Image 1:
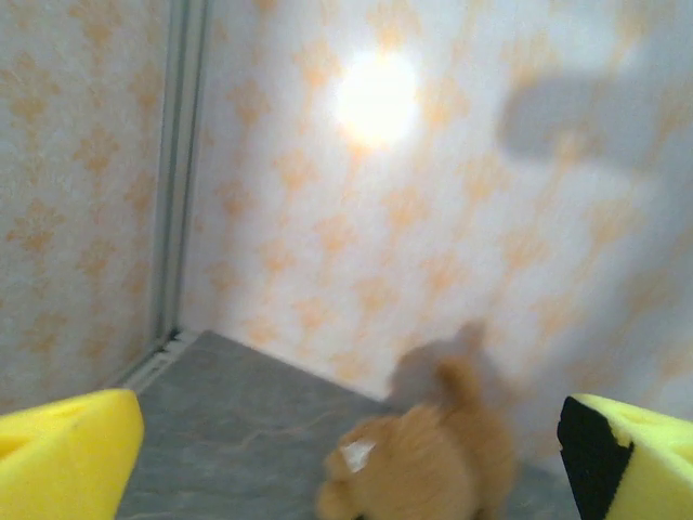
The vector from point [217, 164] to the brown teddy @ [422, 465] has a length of 42.4cm.
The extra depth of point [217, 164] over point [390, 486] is 18.8cm.
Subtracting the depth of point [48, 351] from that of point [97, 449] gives -37.6cm.
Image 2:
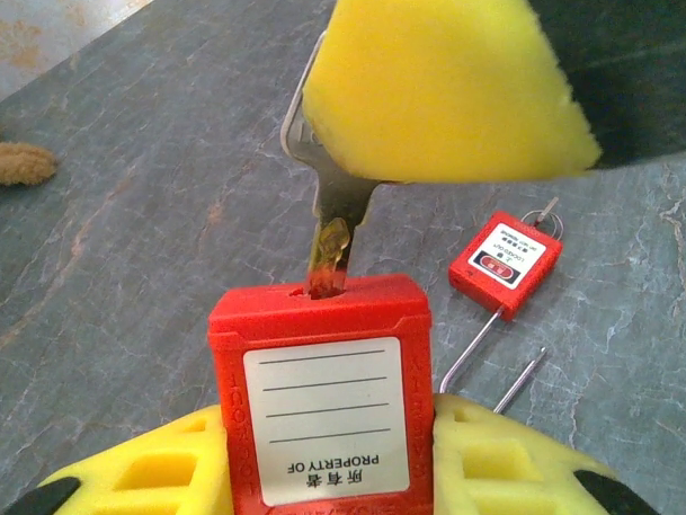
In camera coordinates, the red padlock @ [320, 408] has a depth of 7.2cm.
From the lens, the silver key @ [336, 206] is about 7.7cm away.
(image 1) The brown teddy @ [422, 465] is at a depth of 36.7cm.
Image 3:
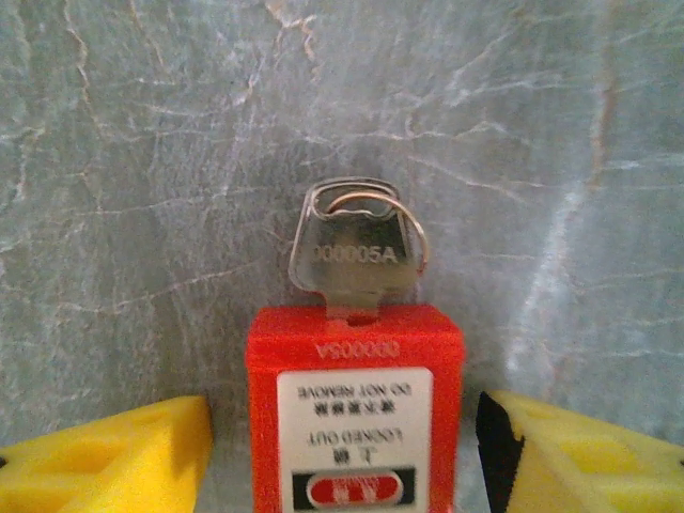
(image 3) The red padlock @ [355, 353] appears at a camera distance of 7.3cm.
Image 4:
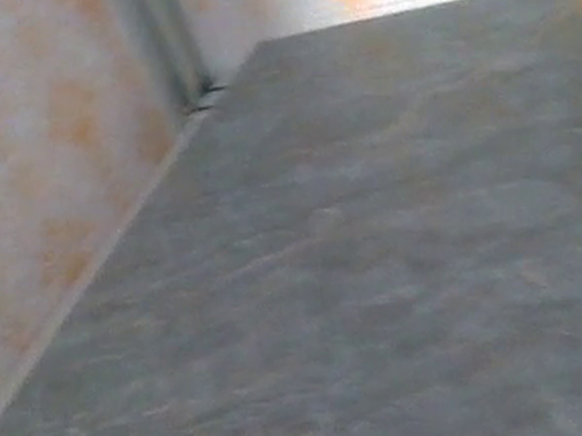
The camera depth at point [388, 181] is 39.5cm.
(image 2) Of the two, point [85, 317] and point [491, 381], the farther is point [85, 317].
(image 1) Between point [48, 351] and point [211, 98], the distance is 34.3cm.
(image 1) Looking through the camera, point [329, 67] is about 46.9cm away.
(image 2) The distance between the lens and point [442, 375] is 22.4cm.
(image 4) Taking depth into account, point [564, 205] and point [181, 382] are 17.5cm apart.
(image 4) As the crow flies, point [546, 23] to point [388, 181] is 16.5cm.
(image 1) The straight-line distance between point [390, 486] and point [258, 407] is 24.0cm.
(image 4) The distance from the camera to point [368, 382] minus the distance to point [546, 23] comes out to -19.4cm.
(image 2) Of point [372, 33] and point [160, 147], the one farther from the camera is point [160, 147].
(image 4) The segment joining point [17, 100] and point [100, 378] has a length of 22.0cm.
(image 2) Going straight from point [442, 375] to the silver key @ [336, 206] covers 17.0cm.
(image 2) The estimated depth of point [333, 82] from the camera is 5.9cm.
